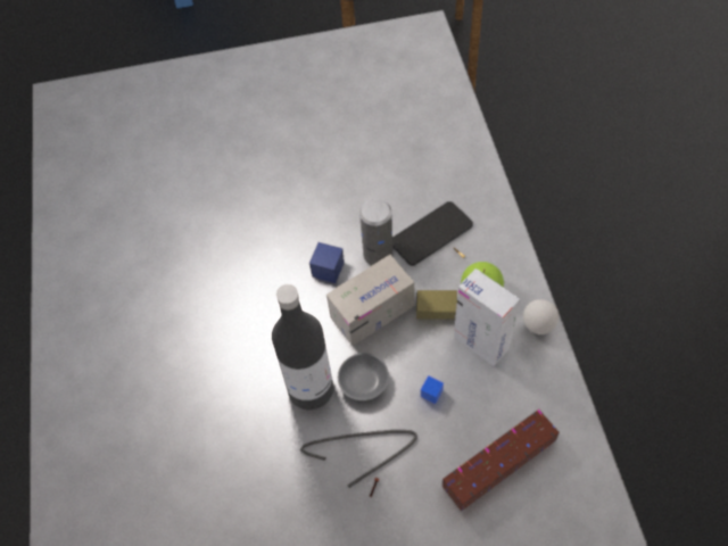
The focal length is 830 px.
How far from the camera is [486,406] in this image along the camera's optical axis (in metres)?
1.31

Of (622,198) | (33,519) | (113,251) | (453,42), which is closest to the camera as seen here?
(33,519)

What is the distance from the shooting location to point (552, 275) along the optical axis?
2355 millimetres

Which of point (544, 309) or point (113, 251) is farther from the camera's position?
point (113, 251)

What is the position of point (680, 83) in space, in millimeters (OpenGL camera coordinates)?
(1032, 617, -2715)

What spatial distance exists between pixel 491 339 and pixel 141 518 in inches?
23.29

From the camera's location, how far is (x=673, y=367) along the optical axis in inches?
86.20

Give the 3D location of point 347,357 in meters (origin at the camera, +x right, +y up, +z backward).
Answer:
(-0.027, -0.137, -1.344)

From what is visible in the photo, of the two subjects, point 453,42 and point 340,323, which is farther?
point 453,42

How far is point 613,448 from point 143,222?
128.2 cm

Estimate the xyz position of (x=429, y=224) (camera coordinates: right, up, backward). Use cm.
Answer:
(11.7, 8.6, -148.8)

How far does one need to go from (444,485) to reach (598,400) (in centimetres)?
104.5

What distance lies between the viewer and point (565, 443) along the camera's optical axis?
4.176ft

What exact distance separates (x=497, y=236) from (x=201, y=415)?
0.59 meters

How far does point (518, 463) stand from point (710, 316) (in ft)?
4.17

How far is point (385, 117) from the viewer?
5.374 feet

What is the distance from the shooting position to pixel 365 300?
1.33 metres

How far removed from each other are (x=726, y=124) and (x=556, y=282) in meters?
0.82

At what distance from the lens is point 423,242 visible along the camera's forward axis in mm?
1468

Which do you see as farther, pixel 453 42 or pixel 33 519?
pixel 453 42

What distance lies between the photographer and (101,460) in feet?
4.24

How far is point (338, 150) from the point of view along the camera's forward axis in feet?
5.25

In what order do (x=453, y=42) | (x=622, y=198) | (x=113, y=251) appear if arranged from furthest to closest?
(x=622, y=198) > (x=453, y=42) > (x=113, y=251)
